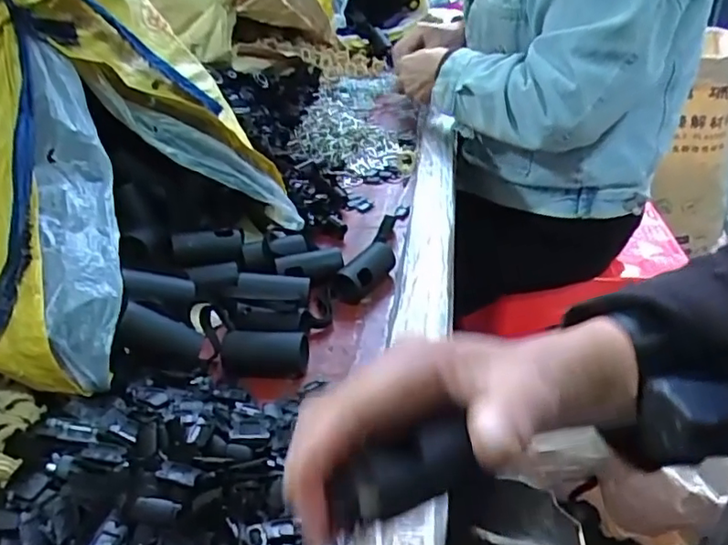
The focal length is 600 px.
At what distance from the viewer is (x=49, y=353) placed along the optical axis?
0.37 metres

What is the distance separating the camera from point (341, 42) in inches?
42.66

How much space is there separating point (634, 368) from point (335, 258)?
31.1 centimetres

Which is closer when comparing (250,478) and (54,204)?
(250,478)

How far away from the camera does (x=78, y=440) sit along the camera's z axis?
0.37 m

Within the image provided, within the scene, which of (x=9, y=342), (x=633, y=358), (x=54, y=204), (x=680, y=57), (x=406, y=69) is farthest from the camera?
(x=406, y=69)

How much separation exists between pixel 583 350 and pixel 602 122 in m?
0.46

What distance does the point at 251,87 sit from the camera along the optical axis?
33.43 inches

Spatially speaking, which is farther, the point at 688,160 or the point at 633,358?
the point at 688,160

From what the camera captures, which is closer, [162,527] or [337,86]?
[162,527]

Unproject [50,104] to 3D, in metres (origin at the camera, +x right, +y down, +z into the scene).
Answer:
(-0.227, -0.122, 0.436)

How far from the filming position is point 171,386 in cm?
42.8

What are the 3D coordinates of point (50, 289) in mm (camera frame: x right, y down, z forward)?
(-197, 11, 379)

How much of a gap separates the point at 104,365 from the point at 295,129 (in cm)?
51.7

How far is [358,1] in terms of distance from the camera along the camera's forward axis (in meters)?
1.14

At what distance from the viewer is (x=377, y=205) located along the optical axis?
2.243 ft

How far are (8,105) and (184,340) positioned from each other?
0.683ft

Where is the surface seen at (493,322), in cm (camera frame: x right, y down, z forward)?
(20.1, 7.7, 93.3)

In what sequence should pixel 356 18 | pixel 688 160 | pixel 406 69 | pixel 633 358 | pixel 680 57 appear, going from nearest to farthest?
pixel 633 358 → pixel 680 57 → pixel 406 69 → pixel 356 18 → pixel 688 160

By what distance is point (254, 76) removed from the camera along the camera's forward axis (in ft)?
2.89

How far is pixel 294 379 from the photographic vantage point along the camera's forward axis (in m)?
0.45

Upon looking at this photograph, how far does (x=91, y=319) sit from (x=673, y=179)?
154.5 cm

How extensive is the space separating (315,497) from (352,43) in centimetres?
102.7
